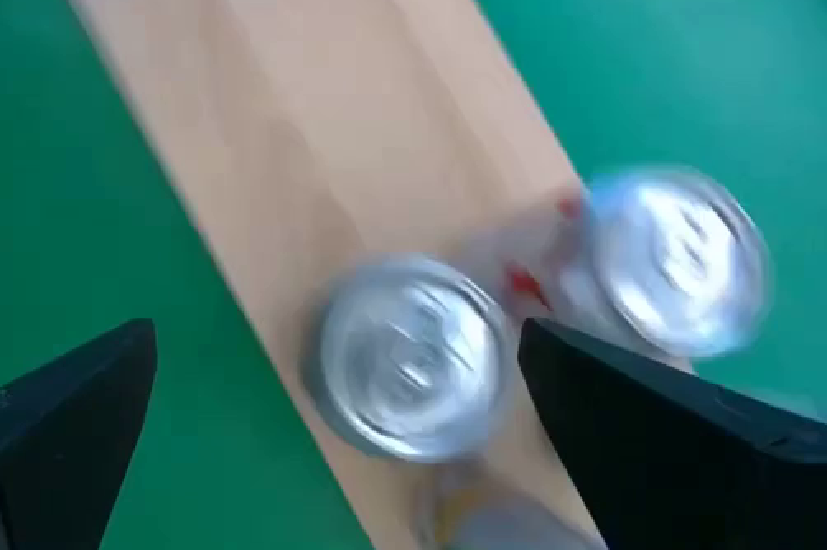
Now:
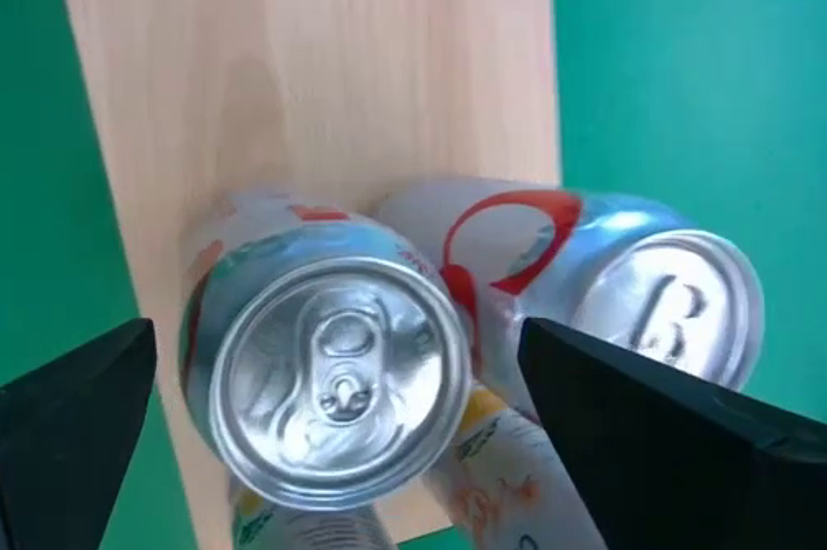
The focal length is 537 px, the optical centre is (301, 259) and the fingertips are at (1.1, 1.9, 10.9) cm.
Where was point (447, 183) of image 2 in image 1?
[493, 219]
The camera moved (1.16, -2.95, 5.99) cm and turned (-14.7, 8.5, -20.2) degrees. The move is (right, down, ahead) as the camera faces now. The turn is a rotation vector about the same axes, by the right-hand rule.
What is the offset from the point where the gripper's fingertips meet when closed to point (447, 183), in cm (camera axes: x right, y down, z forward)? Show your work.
Match in image 1: (493, 219)
Lens distortion: small
Without the rotation = (493, 219) rotated by (14.7, -8.5, 20.2) degrees = (440, 139)
Parallax in y = 139 - 183 = -44 px
Pixels from centre = 139 - 259 = -120 px
Depth = (focal length * move down - pixels from centre * move ahead) / parallax = (537 * (-2.95) - (-120) * 5.99) / (-44) = (-1584.15 - (-718.8)) / (-44) = -865.35 / (-44) = 19.7 cm
Right of the camera = (x - centre x) * depth / focal length = (447 - 301) * 19.7 / 537 = 5.4 cm
Down from the camera = (y - centre y) * depth / focal length = (183 - 259) * 19.7 / 537 = -2.8 cm
From the fingertips = (right, down, depth) - fingertips = (5.4, -2.8, 19.7) - (1.1, 1.9, 10.9) = (4.3, -4.7, 8.8) cm
Between the fingers? no
